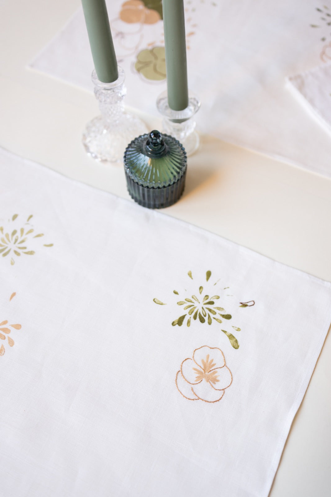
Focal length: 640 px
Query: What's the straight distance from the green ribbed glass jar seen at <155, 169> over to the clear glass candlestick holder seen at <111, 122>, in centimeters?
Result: 11.1 centimeters.
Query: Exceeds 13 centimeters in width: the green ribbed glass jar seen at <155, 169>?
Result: No.
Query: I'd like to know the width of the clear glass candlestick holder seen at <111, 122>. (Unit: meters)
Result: 0.067 meters.
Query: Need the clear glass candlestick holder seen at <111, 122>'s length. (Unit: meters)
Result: 0.115 meters.
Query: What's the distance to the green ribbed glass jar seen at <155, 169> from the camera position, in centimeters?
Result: 68.7 centimeters.
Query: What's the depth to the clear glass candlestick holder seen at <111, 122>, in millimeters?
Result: 760 millimeters.
